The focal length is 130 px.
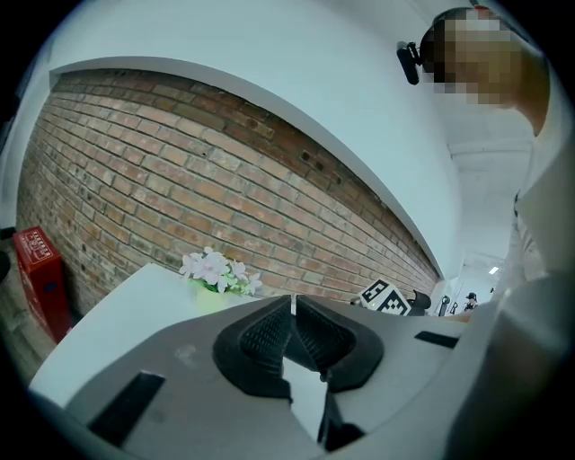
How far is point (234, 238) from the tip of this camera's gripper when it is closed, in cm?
42.1

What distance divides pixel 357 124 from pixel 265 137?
355 millimetres

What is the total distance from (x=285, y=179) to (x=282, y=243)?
0.836 feet

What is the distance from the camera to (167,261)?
39.6cm

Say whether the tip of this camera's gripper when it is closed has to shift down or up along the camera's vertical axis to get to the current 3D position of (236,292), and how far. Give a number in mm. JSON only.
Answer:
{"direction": "down", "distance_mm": 126}

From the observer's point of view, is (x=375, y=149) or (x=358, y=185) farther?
(x=358, y=185)

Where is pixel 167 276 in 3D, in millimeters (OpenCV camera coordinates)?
(-425, 162, 367)

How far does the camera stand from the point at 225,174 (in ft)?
1.414

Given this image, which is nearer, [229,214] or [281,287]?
[229,214]

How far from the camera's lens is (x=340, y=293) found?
704 mm

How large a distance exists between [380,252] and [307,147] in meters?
0.752

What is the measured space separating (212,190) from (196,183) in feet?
0.203

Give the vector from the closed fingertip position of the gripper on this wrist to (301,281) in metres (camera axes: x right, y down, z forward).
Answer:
(0.047, 0.185, 0.492)

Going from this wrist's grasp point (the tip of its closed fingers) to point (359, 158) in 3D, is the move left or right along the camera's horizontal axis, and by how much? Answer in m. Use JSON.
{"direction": "right", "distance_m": 0.253}

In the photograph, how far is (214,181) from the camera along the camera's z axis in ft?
1.383

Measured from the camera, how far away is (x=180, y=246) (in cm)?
41.0

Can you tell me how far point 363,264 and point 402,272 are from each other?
0.624 meters

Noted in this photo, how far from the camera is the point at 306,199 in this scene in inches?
21.55

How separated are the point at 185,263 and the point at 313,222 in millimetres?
478

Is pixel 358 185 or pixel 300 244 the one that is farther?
pixel 358 185

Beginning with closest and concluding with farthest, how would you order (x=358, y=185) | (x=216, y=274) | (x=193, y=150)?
1. (x=216, y=274)
2. (x=193, y=150)
3. (x=358, y=185)

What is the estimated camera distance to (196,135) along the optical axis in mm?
367

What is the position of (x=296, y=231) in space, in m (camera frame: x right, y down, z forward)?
(0.030, 0.006, 0.555)

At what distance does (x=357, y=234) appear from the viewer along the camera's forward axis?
0.676 metres

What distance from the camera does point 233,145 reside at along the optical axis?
42.0 centimetres

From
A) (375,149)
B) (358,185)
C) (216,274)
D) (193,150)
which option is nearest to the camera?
(216,274)

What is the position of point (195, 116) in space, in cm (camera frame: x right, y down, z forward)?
(-34.2, -41.5, 34.8)
